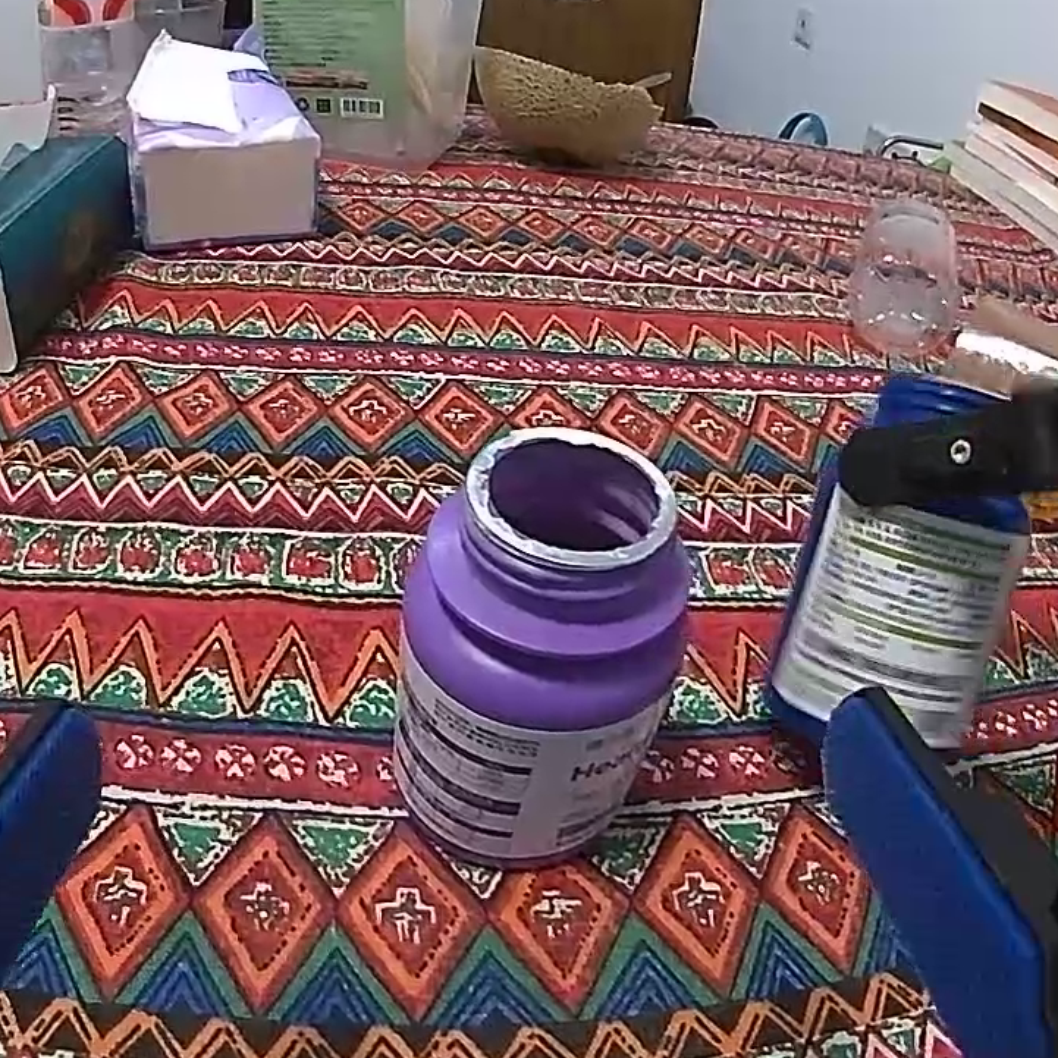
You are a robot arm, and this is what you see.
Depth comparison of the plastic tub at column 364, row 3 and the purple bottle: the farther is the plastic tub.
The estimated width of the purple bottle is six centimetres.
